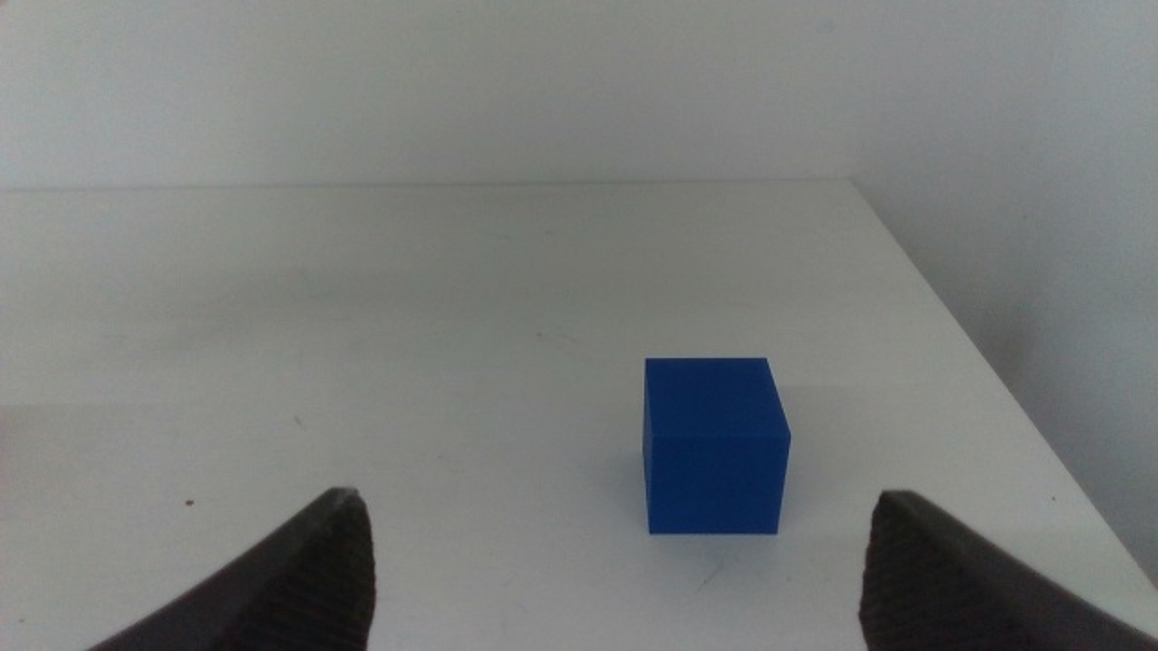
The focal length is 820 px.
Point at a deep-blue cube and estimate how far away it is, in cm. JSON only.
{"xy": [717, 436], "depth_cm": 29.4}
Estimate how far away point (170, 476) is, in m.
0.356
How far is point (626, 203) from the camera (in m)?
0.609
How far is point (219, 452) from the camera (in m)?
0.369
